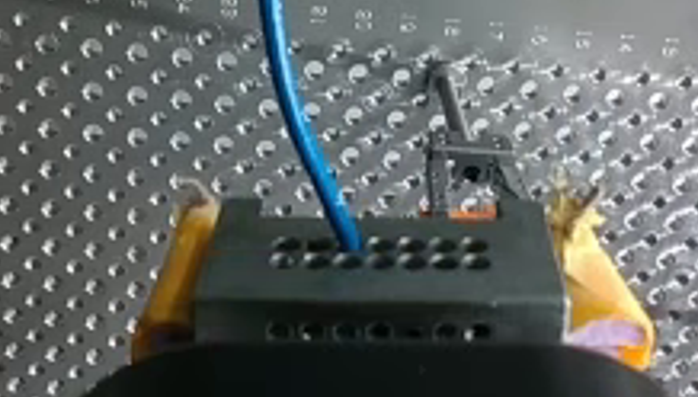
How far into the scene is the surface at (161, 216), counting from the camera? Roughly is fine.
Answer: 49 cm
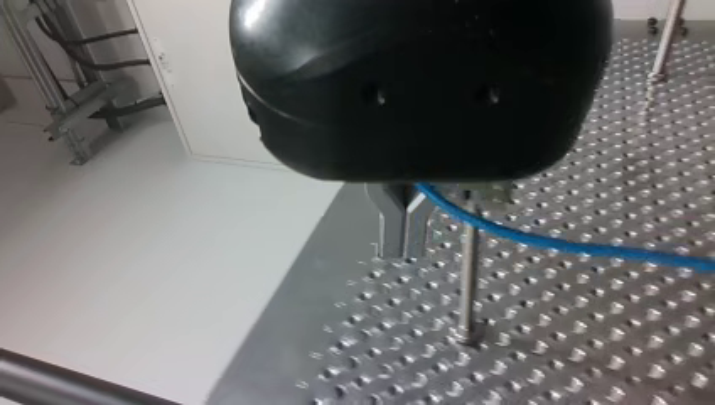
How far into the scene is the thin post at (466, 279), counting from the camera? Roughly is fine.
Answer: 28 cm
